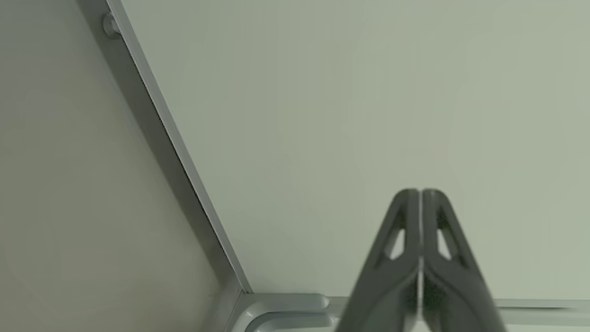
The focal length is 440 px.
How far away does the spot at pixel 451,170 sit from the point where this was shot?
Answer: 25.0 inches
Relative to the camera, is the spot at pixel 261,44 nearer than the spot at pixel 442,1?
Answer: nope
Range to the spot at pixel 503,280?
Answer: 29.4 inches
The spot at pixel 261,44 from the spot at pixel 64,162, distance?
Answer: 11.8 inches
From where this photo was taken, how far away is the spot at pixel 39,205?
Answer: 24.3 inches
